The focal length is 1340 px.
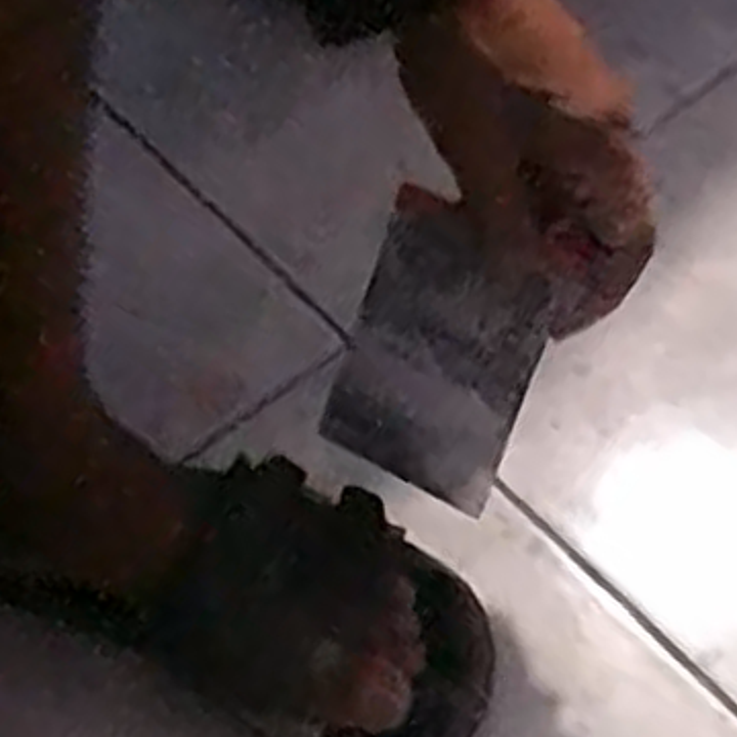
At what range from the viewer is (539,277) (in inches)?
18.40

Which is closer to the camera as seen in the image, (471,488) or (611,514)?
(471,488)

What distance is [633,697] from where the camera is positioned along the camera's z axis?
0.57 m

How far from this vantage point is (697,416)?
65.2cm

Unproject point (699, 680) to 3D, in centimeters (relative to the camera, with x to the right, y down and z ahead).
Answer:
(14.5, 13.7, 57.4)

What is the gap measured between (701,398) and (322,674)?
0.24 metres

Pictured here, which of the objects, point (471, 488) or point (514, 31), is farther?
point (471, 488)

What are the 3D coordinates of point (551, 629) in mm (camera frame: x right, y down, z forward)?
(82, 117, 593)

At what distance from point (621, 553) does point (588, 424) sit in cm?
7.2

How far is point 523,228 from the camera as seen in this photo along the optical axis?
18.27 inches

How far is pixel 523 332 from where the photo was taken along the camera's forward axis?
0.48 metres

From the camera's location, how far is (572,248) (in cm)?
45.6

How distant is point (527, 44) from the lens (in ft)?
1.43

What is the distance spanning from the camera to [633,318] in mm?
687

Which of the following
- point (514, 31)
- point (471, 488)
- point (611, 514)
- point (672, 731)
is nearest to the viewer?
point (514, 31)

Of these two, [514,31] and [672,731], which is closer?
[514,31]

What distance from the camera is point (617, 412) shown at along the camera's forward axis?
0.66 meters

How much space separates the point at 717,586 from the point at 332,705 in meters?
0.19

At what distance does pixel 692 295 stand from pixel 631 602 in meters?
0.18

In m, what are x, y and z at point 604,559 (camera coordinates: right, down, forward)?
(0.110, 0.089, 0.616)

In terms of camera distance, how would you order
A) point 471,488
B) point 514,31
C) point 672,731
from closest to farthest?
point 514,31, point 471,488, point 672,731

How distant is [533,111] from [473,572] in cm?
24.6

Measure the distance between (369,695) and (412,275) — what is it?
18.1cm
